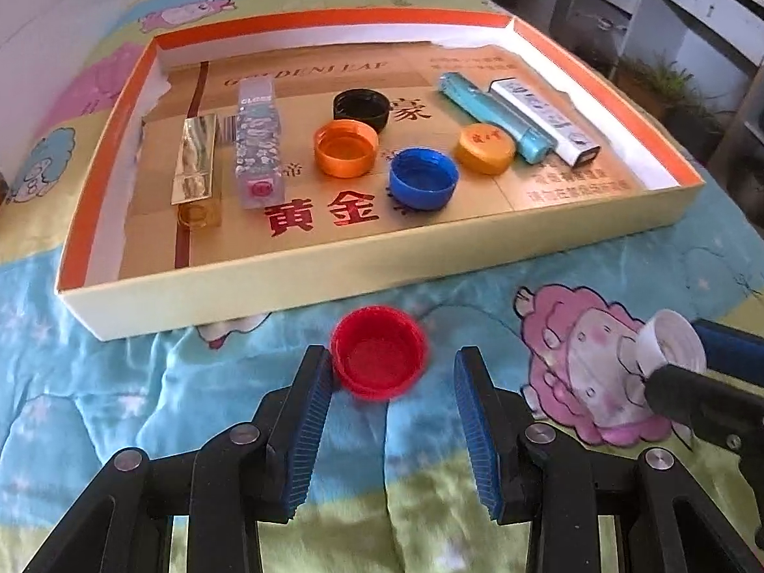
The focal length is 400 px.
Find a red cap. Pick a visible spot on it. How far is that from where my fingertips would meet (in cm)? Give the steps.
Where the fingertips would meet: at (395, 357), depth ~ 13.1 cm
Red cap: at (379, 352), depth ~ 13.2 cm
Forward = object depth - fingertip depth = 13.2 - 13.1 = 0.1 cm
Right of the fingertips ~ -0.5 cm
Down from the fingertips ~ -0.1 cm
Distance = sqrt(forward**2 + right**2 + down**2) = sqrt(0.1**2 + (-0.5)**2 + (-0.1)**2) = 0.5 cm
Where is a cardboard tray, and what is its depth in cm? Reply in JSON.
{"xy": [378, 273], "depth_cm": 13.8}
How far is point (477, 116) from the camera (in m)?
0.22
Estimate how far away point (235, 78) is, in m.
0.24
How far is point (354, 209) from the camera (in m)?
0.17
